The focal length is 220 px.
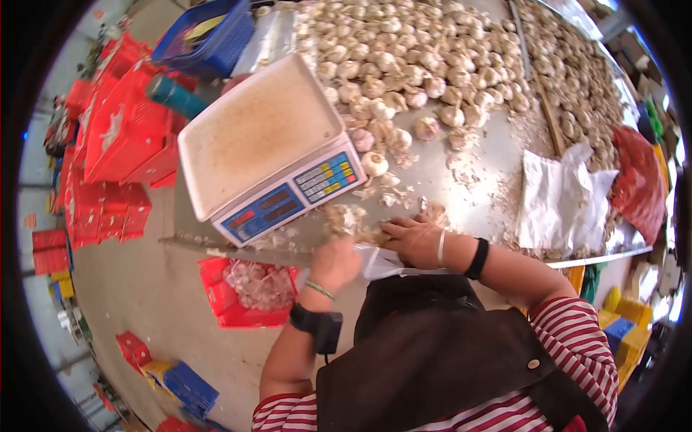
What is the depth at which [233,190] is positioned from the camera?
361 mm

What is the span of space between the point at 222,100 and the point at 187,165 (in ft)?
0.51

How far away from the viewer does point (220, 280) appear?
1112 mm

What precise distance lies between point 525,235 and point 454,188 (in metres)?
0.24

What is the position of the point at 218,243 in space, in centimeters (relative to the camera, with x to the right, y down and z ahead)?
(-35.6, 6.8, 50.2)

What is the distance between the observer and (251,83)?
0.36 metres

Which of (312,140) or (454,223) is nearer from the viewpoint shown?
(312,140)

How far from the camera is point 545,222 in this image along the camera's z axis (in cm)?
42.2

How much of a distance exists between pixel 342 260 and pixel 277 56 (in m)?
0.54

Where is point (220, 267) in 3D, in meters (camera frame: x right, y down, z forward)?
(-0.817, 0.301, 1.153)

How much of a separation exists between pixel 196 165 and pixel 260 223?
0.19 meters

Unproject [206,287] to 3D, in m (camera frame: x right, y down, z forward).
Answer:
(-0.839, 0.395, 1.010)

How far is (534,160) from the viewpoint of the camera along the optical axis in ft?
1.40

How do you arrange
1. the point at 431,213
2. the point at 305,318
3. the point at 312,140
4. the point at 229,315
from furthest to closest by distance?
the point at 229,315, the point at 431,213, the point at 312,140, the point at 305,318

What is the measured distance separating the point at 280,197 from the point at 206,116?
9.90 inches

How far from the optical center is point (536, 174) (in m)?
0.42

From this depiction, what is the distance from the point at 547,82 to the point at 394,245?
69.1 centimetres

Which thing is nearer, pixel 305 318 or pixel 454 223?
pixel 305 318

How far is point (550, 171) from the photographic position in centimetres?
40.4

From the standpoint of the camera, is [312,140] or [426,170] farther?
[426,170]

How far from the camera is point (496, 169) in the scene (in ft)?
1.47

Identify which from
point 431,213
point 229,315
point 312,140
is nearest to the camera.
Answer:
point 312,140

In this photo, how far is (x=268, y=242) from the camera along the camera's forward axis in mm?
475
